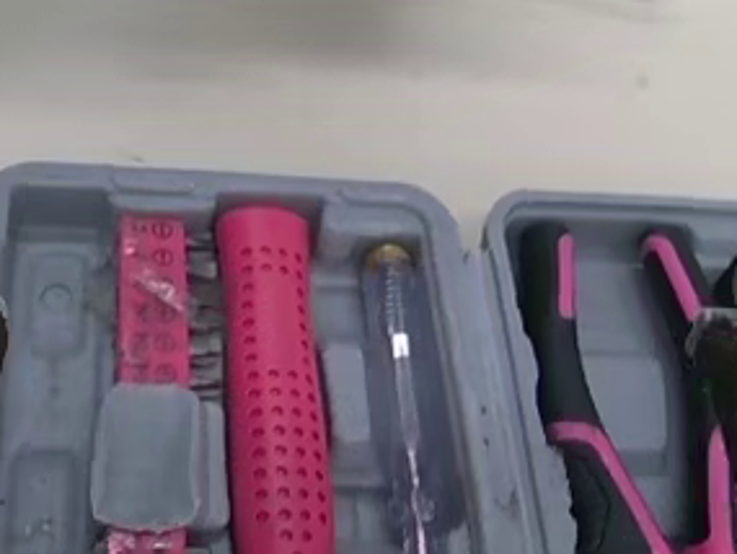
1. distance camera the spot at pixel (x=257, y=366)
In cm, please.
23 cm
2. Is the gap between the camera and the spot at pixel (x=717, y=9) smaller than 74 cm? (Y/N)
Y
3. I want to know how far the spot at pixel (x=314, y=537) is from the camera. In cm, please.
21 cm
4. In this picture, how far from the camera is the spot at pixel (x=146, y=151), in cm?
28 cm
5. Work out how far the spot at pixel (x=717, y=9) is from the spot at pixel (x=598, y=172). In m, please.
0.10 m
